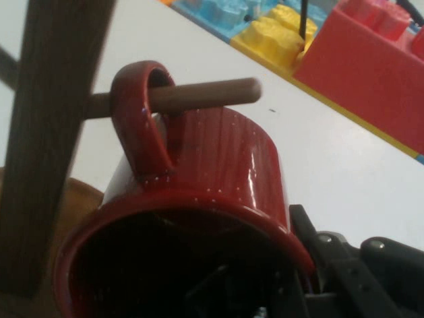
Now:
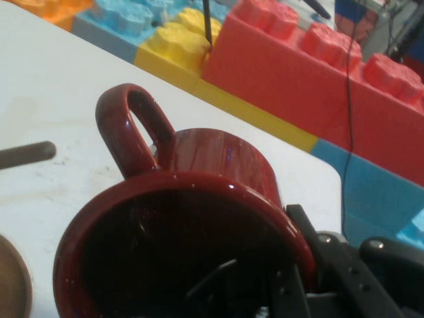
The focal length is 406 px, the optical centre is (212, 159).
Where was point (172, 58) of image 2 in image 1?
[264, 53]
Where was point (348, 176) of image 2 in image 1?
out of view
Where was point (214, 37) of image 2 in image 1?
[308, 35]
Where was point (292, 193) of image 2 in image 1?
[413, 205]
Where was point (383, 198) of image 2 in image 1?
out of view
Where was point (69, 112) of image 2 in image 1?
hidden
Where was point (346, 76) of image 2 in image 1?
out of view
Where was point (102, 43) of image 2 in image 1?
hidden
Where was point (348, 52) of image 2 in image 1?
out of view
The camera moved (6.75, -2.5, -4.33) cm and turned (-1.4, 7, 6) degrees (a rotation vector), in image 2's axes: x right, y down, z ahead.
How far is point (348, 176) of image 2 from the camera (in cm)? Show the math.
In image 1: out of view, so can't triangulate
Depth ≈ 95.3 cm
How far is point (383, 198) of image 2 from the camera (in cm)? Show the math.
In image 1: out of view, so can't triangulate
Depth ≈ 96.6 cm
